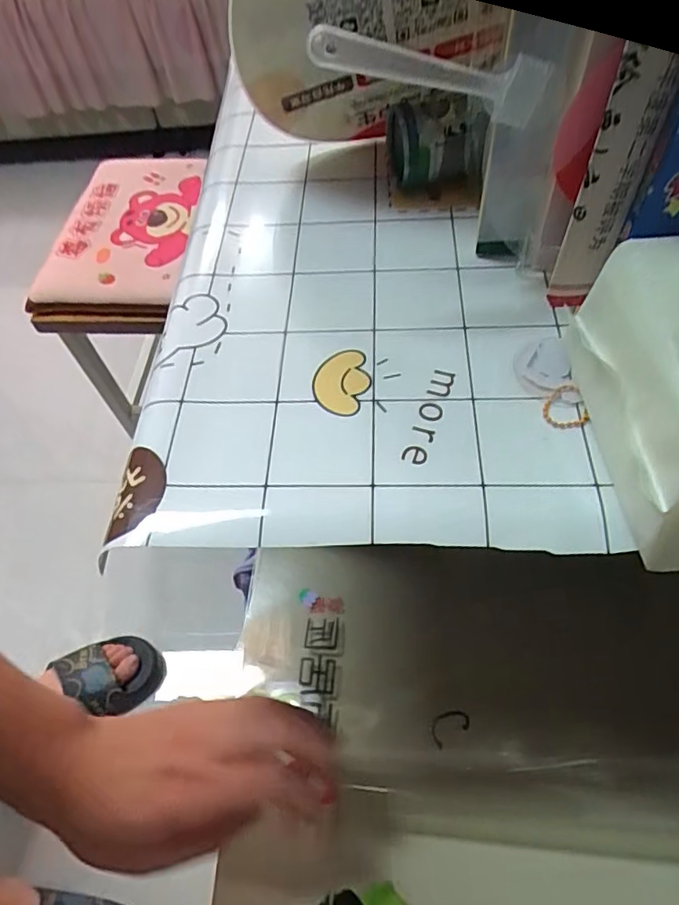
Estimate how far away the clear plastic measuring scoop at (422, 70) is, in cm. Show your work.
Edge pixels: (312, 30), (542, 99)
Real size ≈ 10.0 cm
Size in the image = √((542 - 312)² + (99 - 30)²) = 240 px
Focal length ≈ 560 px
Distance from the camera = focal length × real size / size in the image = 560 × 10.0 / 240 = 23.3 cm
